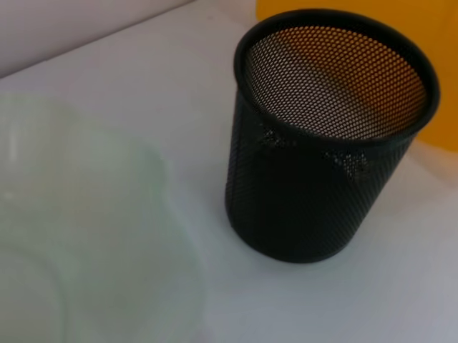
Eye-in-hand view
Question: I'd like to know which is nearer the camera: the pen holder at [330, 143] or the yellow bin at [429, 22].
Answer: The pen holder

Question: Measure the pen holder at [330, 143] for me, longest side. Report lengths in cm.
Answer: 12.5 centimeters

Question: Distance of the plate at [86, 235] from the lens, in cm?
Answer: 23.6 centimeters

